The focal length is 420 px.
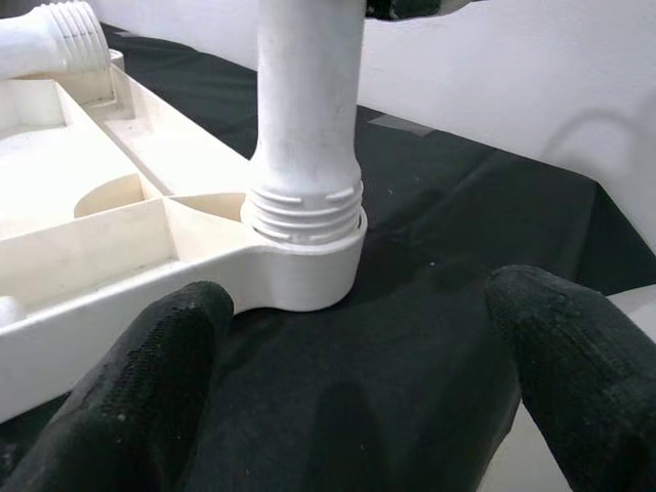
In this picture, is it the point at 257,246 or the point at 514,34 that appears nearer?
the point at 257,246

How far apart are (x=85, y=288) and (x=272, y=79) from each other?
0.424ft

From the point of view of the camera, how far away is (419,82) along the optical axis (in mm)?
421

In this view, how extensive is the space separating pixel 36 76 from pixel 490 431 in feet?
1.338

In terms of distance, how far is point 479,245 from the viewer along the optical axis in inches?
10.25

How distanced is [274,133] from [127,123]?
274 mm

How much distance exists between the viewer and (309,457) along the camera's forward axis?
14.1 cm

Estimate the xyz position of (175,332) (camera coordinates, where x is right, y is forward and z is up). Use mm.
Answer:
(-28, 74, -15)

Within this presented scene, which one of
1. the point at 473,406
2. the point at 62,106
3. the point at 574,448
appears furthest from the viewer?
the point at 62,106

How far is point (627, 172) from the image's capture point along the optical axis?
0.344 m

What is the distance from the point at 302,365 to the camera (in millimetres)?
172

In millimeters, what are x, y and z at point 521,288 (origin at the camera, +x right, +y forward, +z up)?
(40, 86, -9)

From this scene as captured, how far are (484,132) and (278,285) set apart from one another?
12.18 inches

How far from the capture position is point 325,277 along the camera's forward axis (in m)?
0.187

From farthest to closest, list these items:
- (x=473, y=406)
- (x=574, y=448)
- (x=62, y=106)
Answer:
(x=62, y=106)
(x=473, y=406)
(x=574, y=448)

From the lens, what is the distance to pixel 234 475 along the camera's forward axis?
0.439 feet

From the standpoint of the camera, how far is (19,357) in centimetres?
13.2

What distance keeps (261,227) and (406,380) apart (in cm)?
8.7

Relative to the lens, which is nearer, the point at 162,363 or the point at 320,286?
the point at 162,363

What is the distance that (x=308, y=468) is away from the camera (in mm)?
138

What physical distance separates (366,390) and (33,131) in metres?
0.330

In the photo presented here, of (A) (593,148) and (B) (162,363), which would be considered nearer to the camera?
(B) (162,363)

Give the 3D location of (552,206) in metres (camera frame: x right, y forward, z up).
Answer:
(0.169, 0.313, 0.031)
